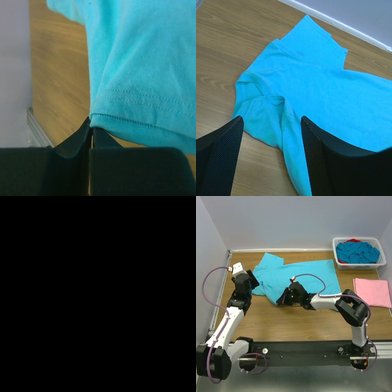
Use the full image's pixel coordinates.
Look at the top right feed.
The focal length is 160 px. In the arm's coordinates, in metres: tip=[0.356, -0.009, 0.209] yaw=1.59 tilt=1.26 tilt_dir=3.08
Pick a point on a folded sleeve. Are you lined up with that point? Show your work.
Folded sleeve: at (269, 118)
Going straight down, the gripper lands at: (251, 143)
Offset right in the picture ≈ 0.036 m
Offset up in the picture ≈ 0.051 m
Picture right, in the arm's axes = (cos(yaw), sin(yaw)) = (cos(1.59), sin(1.59)) = (-0.019, 1.000)
Picture up, in the arm's axes = (-sin(yaw), cos(yaw)) = (-1.000, -0.019)
Move = offset right · picture right + offset up · picture up = 0.036 · (-0.019, 1.000) + 0.051 · (-1.000, -0.019) = (-0.052, 0.035) m
Goal = tip + move = (0.356, -0.009) + (-0.052, 0.035) = (0.304, 0.026) m
Length of the move = √((-0.052)² + 0.035²) = 0.063 m
Lined up (within 0.02 m)? 0.063 ≥ 0.02, so no
